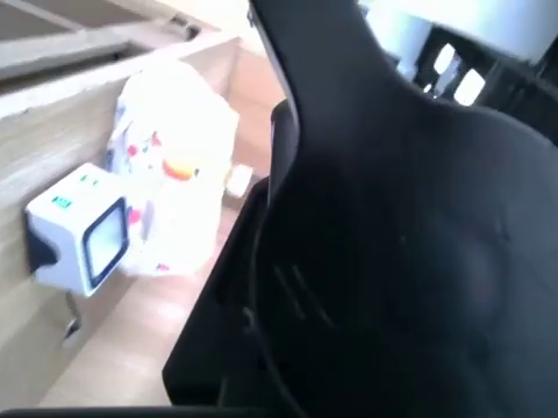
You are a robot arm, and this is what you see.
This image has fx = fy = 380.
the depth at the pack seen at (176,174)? Looks like 0.49 metres.
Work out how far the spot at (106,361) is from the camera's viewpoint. Approximately 0.67 metres.
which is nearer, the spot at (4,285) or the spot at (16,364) Should be the spot at (4,285).
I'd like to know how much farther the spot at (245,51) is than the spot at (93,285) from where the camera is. 0.48 metres.
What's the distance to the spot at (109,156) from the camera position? Looks like 0.49 metres.
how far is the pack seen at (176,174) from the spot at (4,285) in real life That's roughly 0.21 metres.
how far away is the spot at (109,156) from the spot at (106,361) ~0.39 metres
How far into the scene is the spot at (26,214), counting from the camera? That's 0.38 metres.
